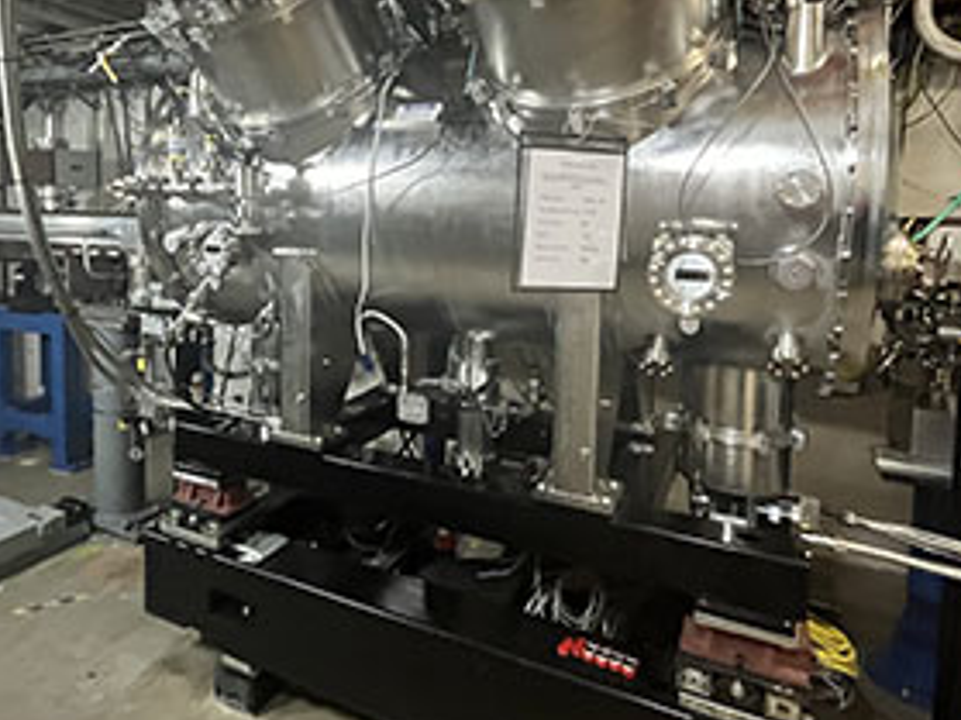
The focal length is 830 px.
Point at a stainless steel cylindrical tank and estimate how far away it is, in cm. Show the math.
Pixel: (594, 32)
Edge pixels: (477, 29), (714, 32)
Size in the image = √((714 − 477)² + (32 − 29)²) = 237 px
Physical size ≈ 47.2 cm
Distance from the camera = focal length × physical size ÷ size in the image = 830 × 47.2 ÷ 237 = 165.3 cm
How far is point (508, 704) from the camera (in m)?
1.779
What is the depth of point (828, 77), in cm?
163.8
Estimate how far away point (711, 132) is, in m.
1.719
